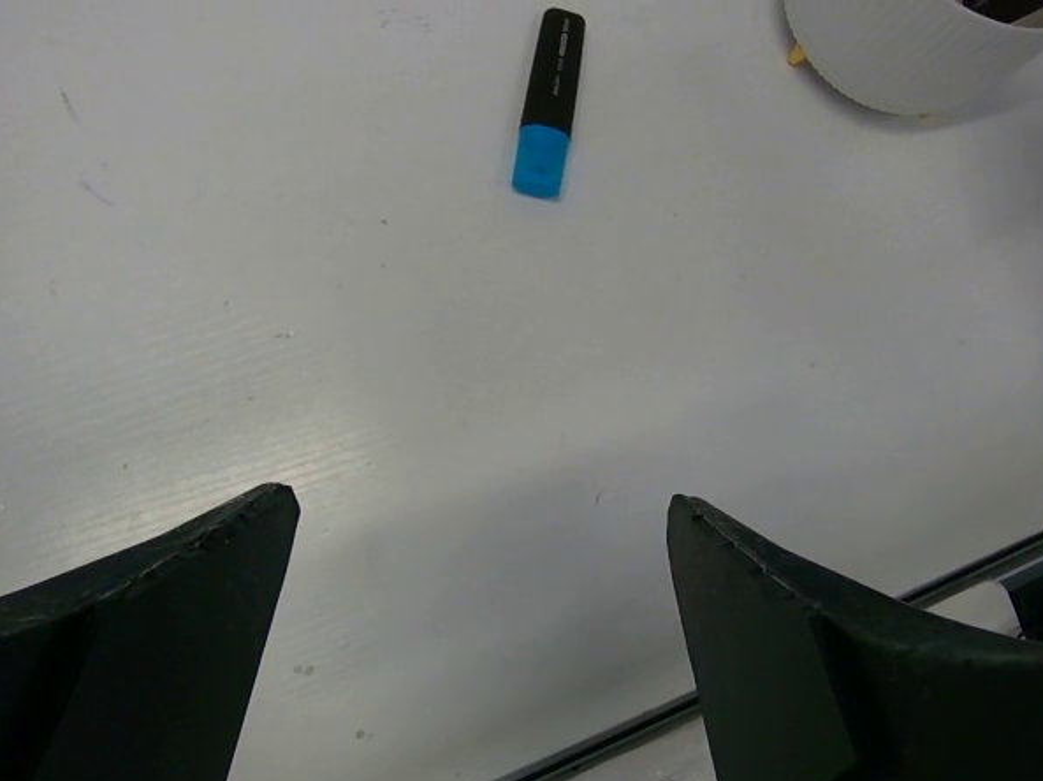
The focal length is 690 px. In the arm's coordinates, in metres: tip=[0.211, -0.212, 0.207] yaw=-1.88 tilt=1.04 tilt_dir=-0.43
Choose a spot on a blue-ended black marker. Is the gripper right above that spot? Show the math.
Blue-ended black marker: at (553, 83)
Where the gripper would land: (415, 519)
Offset right in the picture ≈ 0.064 m
Offset up in the picture ≈ 0.226 m
Picture right, in the arm's axes = (cos(yaw), sin(yaw)) = (cos(-1.88), sin(-1.88)) = (-0.304, -0.953)
Picture up, in the arm's axes = (-sin(yaw), cos(yaw)) = (0.953, -0.304)
Move = offset right * picture right + offset up * picture up = 0.064 * (-0.304, -0.953) + 0.226 * (0.953, -0.304) = (0.196, -0.130) m
Goal = tip + move = (0.211, -0.212) + (0.196, -0.130) = (0.407, -0.342) m
Distance to move = sqrt(0.196^2 + (-0.130)^2) = 0.235 m
Lined up (within 0.02 m)? 0.235 >= 0.02, so no
